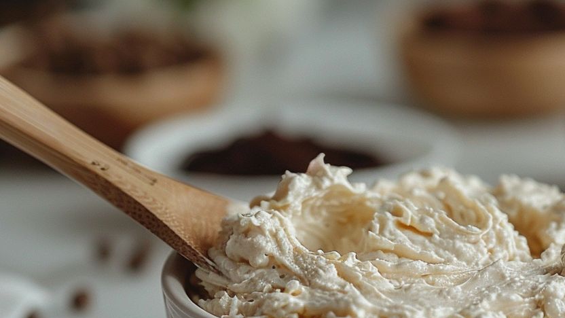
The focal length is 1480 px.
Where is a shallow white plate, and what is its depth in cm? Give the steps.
Location: (299, 121)
Edge pixels: (125, 147), (453, 133)
Size in pixels = √((453 - 125)² + (147 - 133)²) = 328 px
Physical size ≈ 12.1 cm
Distance = focal length · physical size / size in pixels = 1480 · 12.1 / 328 = 54.6 cm
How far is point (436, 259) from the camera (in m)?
0.347
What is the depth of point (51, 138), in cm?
35.3
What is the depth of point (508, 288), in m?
0.337
